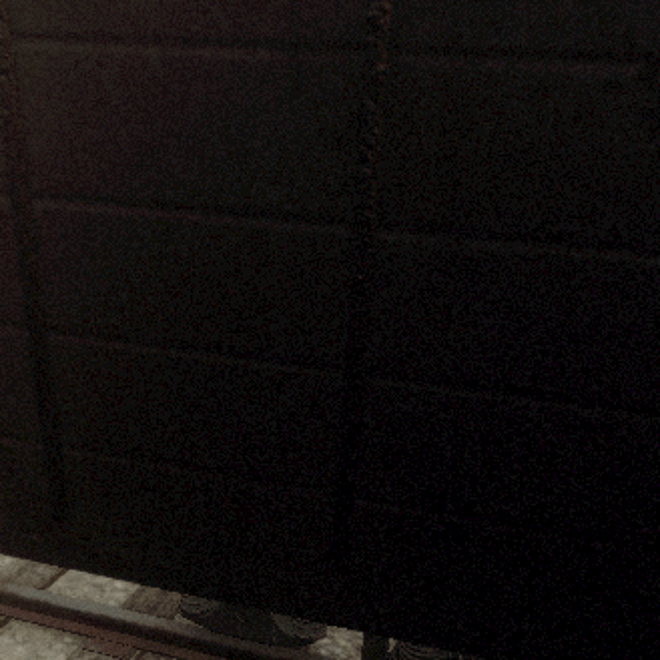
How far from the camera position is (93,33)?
2407 mm

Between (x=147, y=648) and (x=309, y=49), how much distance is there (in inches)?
138

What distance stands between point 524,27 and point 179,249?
133cm

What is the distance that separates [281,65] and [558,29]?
33.3 inches

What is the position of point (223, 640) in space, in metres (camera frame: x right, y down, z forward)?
(-0.66, 1.94, 3.73)

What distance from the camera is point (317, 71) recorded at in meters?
2.22

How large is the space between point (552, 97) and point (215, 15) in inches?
43.0

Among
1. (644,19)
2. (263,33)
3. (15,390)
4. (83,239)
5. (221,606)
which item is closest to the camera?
(644,19)

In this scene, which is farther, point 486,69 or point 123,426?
point 123,426

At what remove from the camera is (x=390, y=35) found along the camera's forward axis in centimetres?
214

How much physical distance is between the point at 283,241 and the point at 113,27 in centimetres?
88

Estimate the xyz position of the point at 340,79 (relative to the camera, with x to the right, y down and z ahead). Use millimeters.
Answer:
(38, -758, 2206)

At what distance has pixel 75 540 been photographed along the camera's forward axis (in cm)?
292

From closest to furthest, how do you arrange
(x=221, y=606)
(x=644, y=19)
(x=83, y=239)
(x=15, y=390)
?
(x=644, y=19) → (x=83, y=239) → (x=15, y=390) → (x=221, y=606)

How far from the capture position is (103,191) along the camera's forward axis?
2515mm

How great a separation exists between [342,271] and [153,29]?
3.22 ft

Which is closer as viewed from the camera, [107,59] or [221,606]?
[107,59]

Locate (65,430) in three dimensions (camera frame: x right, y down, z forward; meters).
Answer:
(-1.14, 0.46, 2.79)

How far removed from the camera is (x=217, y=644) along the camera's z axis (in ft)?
12.2

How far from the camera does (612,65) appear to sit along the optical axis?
1.99 metres

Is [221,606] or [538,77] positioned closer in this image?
[538,77]

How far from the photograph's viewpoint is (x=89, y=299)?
263 cm

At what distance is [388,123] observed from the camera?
219 centimetres
